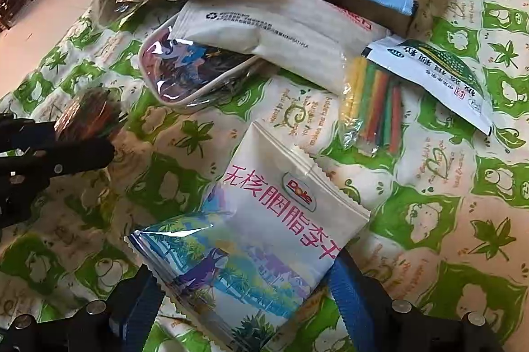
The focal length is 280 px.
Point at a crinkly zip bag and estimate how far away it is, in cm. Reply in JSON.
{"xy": [238, 264], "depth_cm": 10.0}
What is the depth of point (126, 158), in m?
0.17
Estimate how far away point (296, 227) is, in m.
0.11
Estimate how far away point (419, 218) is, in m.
0.13
